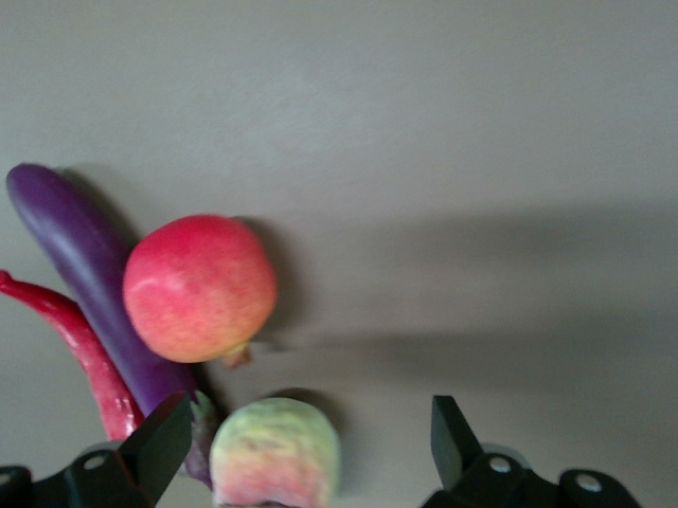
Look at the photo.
**Question:** When you look at this photo, can you tell me which of the two, pixel (x=139, y=458) or pixel (x=630, y=194), is positioned farther away from the camera that took it?
**Answer:** Pixel (x=630, y=194)

**Question:** Estimate, in the real 3D scene, the distance from pixel (x=139, y=458) to pixel (x=628, y=361). A rough figure will do.
**Answer:** 24 centimetres

**Question:** Quick one: depth of pixel (x=420, y=102)? A rough figure will do.
**Answer:** 22 centimetres

**Question:** Which of the two, pixel (x=212, y=304) or pixel (x=628, y=361), is further from the camera?
**Answer:** Pixel (x=628, y=361)

